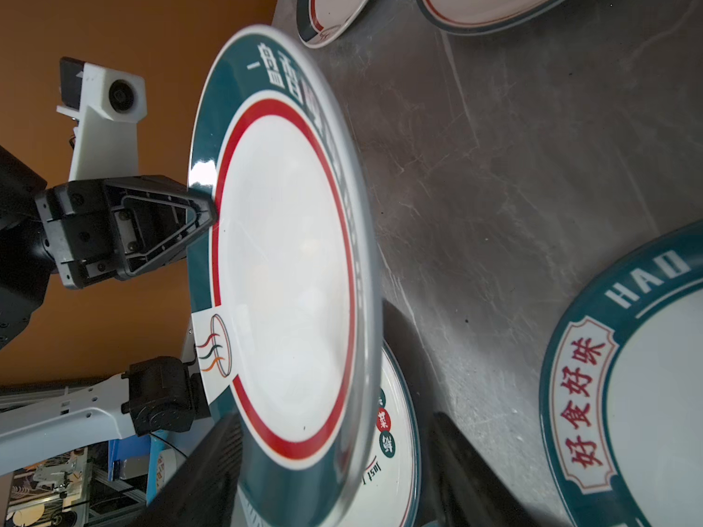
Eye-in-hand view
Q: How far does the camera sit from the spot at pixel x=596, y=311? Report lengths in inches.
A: 6.6 in
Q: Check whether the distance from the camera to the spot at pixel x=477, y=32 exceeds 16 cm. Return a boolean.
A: true
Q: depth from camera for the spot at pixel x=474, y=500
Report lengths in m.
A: 0.068 m
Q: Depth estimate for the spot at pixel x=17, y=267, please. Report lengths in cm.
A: 24.0 cm
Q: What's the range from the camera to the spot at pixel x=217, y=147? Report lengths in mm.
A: 180 mm
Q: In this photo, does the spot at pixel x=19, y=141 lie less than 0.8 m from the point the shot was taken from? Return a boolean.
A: true
